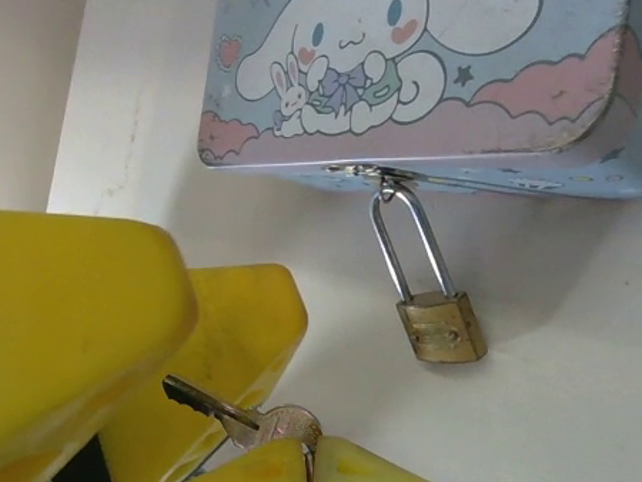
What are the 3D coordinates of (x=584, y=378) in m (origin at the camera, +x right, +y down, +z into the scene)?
(0.088, 0.046, 0.188)

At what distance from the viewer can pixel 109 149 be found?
52.0cm

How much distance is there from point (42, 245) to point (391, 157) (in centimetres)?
12.0

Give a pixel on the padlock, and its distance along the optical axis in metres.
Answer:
(441, 324), 0.210 metres

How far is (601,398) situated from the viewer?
0.18 m

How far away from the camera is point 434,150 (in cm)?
15.4

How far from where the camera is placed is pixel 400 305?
22.3cm

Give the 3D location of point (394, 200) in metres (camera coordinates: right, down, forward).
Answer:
(0.033, -0.018, 0.259)

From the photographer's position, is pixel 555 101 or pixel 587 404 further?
pixel 587 404

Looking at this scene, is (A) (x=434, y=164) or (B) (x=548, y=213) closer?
(A) (x=434, y=164)

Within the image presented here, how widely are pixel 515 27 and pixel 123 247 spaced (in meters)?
0.12

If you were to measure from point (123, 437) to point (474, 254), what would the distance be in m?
0.15

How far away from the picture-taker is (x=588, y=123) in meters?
0.12

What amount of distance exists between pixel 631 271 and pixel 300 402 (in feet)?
0.56

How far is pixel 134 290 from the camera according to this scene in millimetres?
61

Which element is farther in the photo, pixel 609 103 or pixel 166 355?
pixel 609 103

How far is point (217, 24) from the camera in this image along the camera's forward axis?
0.818 feet

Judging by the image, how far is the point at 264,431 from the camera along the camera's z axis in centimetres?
9.9

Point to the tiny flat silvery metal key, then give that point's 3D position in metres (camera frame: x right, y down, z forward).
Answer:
[241, 414], at (-0.015, 0.033, 0.105)
